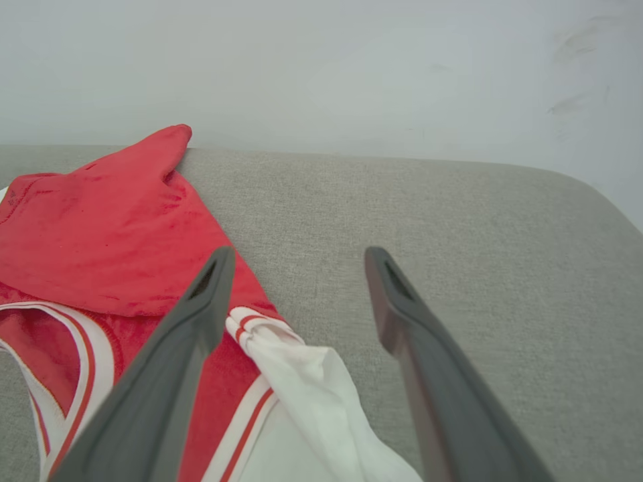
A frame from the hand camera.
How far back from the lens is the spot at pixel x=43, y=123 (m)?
0.598 meters.
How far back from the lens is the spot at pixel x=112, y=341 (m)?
0.203 meters.
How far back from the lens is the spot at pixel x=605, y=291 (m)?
0.267 meters.
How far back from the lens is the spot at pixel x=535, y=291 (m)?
0.260 meters.
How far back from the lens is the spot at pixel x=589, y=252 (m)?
0.301 meters.
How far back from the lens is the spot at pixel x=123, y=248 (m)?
0.256 meters.
